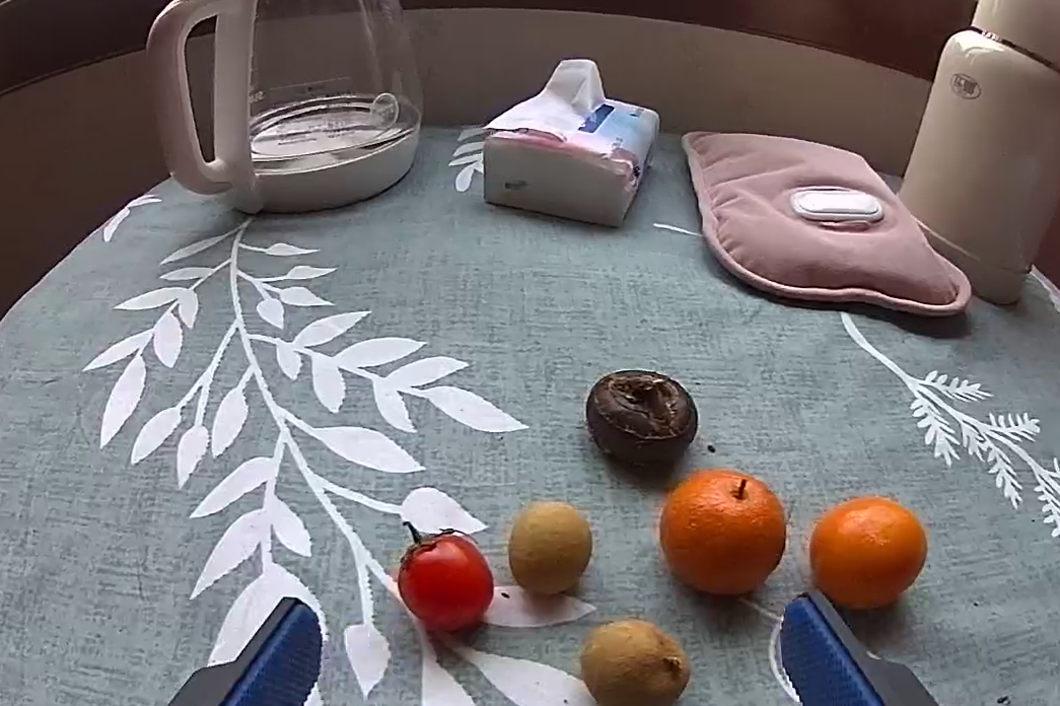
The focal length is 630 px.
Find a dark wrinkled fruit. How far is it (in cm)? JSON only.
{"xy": [641, 417], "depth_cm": 22.0}
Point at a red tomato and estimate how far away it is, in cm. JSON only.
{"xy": [446, 581], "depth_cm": 16.7}
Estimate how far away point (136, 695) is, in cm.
14.3
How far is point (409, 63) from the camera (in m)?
0.38
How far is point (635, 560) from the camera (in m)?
0.20
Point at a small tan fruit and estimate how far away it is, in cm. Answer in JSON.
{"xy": [550, 546], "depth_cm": 18.0}
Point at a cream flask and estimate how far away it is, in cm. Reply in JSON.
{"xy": [1004, 135], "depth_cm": 30.1}
